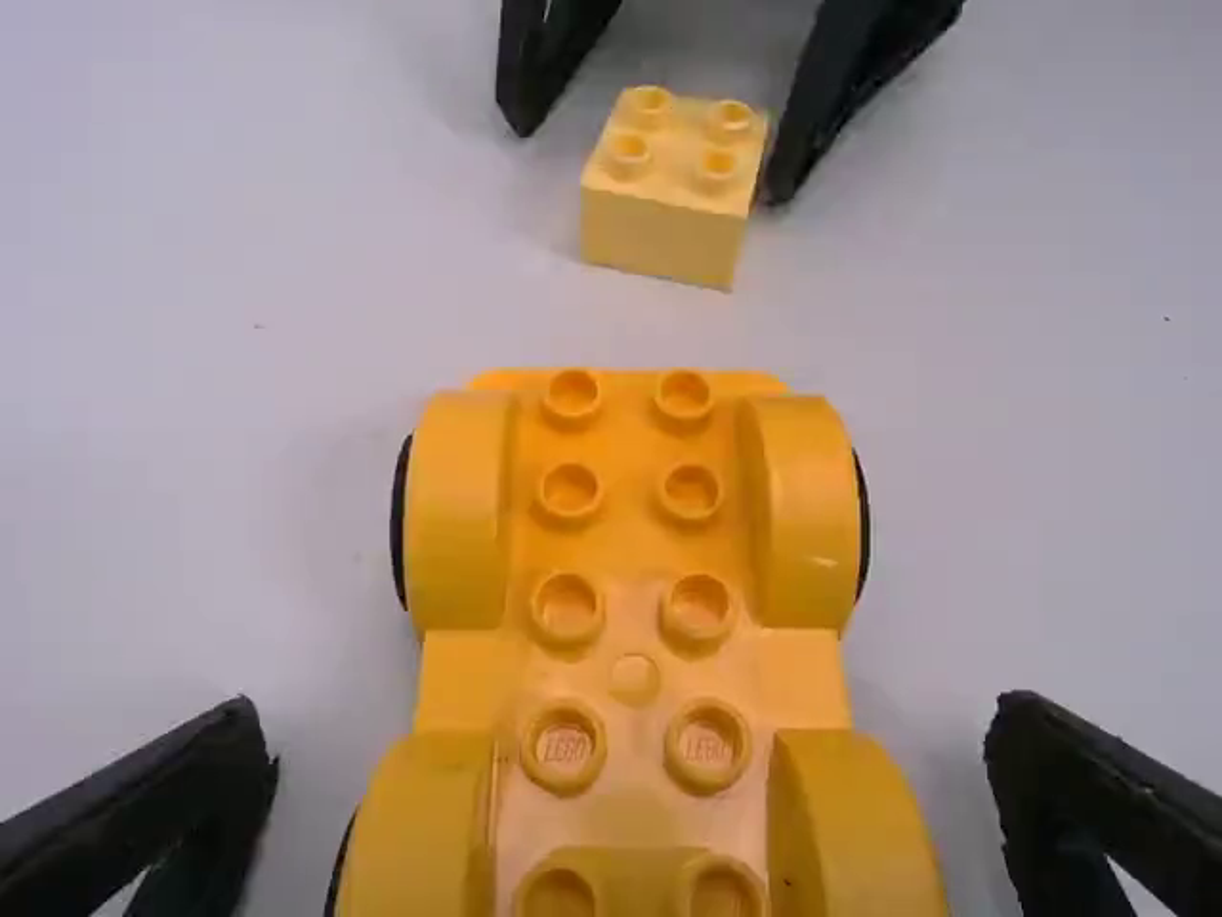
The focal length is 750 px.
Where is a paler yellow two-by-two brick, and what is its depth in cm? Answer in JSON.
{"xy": [673, 188], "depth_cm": 14.2}
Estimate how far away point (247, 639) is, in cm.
11.1
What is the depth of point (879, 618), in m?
0.117
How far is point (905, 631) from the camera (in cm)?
11.6
